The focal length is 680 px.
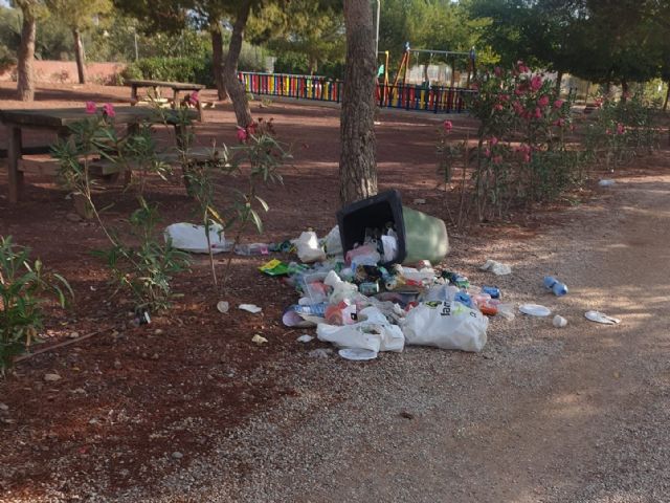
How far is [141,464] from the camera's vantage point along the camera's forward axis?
2.65 m

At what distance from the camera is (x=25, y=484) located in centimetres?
247

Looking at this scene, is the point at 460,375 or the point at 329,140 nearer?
the point at 460,375

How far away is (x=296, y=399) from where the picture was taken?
3.27 m

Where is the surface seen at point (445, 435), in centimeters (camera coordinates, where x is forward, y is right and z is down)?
(306, 49, 82)

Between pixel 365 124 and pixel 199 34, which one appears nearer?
pixel 365 124

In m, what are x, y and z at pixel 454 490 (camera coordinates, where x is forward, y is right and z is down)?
(2.65, 0.46, 0.93)

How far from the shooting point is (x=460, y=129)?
19.9 m

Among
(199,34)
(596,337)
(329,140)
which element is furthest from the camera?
(199,34)

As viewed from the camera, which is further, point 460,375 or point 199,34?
point 199,34

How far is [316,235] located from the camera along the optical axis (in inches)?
233

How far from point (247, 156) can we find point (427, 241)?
1610mm

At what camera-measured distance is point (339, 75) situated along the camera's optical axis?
35844 mm

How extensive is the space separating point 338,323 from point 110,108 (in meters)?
1.99

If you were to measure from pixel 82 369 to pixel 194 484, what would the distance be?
1.10 m

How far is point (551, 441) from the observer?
3057 mm

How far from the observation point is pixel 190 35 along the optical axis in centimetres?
3897

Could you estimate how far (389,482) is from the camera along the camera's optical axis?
8.77 feet

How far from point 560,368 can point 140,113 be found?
4.80 m

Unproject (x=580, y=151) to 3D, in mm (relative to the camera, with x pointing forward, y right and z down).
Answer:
(9539, 3422, -1394)

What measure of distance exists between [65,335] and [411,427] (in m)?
1.95

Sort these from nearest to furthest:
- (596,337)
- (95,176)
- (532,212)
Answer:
1. (596,337)
2. (95,176)
3. (532,212)

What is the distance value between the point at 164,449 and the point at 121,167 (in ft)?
8.88
